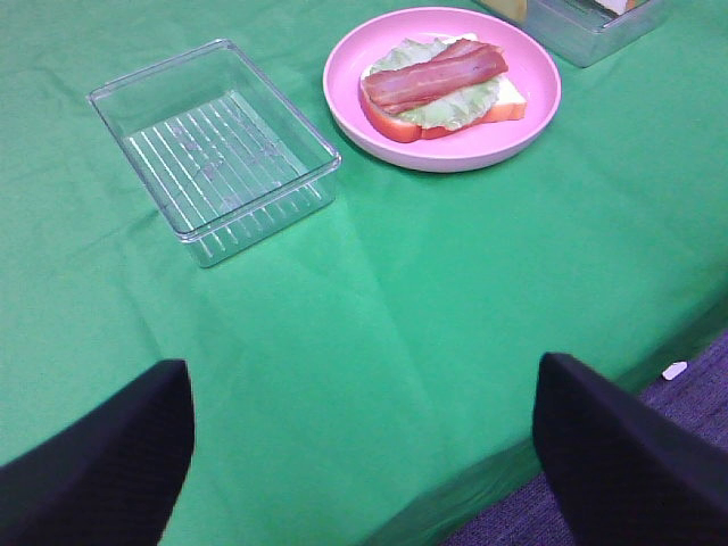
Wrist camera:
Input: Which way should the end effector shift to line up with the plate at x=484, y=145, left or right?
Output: right
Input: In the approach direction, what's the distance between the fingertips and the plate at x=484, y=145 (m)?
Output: 0.388
